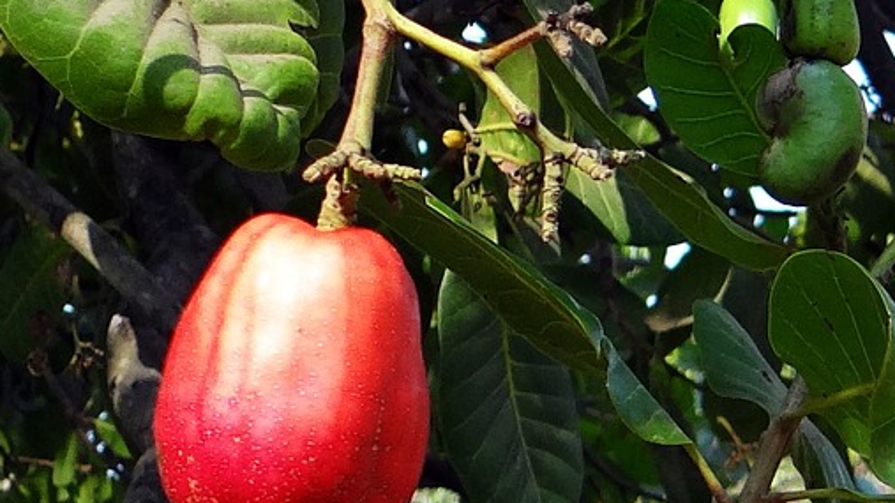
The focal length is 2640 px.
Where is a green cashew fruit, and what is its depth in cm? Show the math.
Position in the image: (809, 129)
Opposite edges: (798, 207), (821, 62)
Size in pixels = sqrt((821 - 798)**2 + (207 - 62)**2) = 147 px
Physical size ~ 3.7 cm
Depth = focal length * physical size / size in pixels = 2640 * 3.7 / 147 = 66.4 cm
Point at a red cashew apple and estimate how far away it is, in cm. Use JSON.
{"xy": [295, 387], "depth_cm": 56.5}
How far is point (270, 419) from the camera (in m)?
0.564
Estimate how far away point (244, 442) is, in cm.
56.4
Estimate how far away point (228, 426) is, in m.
0.565
